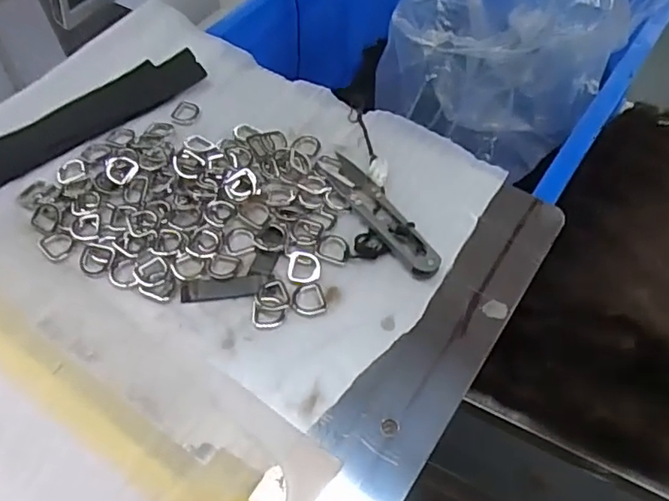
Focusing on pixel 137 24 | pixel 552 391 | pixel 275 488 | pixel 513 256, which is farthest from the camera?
pixel 552 391

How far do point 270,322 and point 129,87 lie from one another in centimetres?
20.9

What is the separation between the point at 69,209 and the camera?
0.346 m

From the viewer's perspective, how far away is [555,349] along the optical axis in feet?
1.563

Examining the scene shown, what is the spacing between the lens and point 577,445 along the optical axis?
21.14 inches

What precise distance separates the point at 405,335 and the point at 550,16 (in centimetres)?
41.0

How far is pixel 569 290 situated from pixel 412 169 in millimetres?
179

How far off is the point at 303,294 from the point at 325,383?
51 millimetres

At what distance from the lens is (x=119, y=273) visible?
0.325 metres

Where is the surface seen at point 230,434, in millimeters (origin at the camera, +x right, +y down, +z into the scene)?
(-48, 86, 274)

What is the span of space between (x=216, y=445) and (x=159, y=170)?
6.89 inches

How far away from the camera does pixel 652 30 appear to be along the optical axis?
57.6 cm

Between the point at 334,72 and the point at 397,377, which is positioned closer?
the point at 397,377

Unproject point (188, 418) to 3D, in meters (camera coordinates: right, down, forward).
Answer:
(-0.069, 0.079, 0.278)

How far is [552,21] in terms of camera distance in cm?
56.5

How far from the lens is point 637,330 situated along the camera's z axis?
424mm

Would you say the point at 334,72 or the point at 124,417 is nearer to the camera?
the point at 124,417

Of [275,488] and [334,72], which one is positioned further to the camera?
[334,72]

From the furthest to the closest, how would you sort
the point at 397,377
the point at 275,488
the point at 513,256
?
1. the point at 513,256
2. the point at 397,377
3. the point at 275,488

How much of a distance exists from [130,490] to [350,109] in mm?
264

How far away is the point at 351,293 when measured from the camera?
1.048 ft

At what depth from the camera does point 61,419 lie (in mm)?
278

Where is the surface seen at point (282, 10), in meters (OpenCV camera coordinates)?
(-0.053, -0.247, 0.606)
